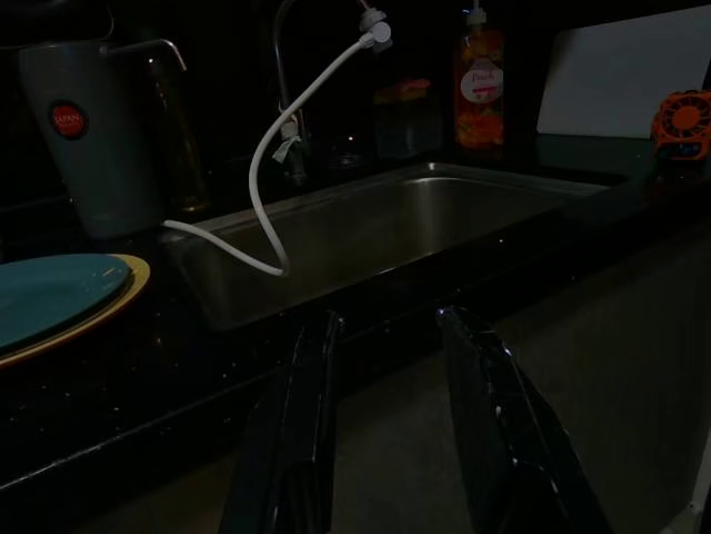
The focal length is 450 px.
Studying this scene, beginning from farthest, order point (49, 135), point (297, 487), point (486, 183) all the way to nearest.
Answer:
point (486, 183), point (49, 135), point (297, 487)

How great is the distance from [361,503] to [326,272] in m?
0.448

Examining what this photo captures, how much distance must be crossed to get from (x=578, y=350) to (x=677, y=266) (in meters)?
0.198

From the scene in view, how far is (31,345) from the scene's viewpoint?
0.985 feet

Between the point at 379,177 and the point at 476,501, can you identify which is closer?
the point at 476,501

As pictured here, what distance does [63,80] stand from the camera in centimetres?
51.9

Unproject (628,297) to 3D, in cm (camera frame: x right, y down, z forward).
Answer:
(32.1, 4.0, 52.9)

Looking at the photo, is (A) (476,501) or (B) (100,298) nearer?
(A) (476,501)

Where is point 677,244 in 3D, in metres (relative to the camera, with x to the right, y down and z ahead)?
(0.397, -0.025, 0.553)

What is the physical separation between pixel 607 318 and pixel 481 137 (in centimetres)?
43.2

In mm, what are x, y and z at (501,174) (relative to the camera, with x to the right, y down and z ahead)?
(235, -148, 733)

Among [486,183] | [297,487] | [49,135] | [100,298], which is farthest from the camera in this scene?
[486,183]

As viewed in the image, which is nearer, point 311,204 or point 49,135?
point 49,135

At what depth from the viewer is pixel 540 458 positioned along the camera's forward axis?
63 millimetres

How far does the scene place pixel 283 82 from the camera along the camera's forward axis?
2.364 ft

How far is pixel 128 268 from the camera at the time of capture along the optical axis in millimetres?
406

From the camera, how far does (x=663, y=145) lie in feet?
1.928

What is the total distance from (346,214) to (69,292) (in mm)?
459

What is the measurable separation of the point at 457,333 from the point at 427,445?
353 millimetres

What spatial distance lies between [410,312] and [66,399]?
23.3 centimetres

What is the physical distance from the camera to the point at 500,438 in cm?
6.8

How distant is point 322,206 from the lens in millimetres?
758

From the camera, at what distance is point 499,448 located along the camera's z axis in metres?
0.067
